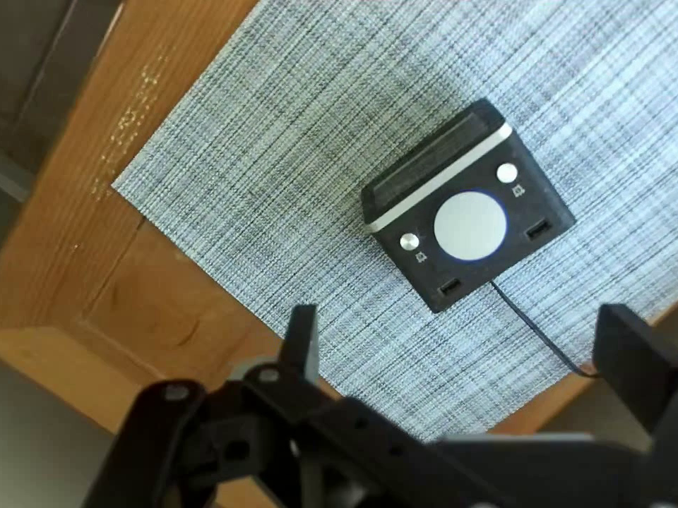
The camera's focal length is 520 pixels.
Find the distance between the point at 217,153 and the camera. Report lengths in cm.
36.8cm
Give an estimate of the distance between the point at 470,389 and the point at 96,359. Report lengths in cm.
31.0cm
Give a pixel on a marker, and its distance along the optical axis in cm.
No marker in view, so I can't say.
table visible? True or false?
true
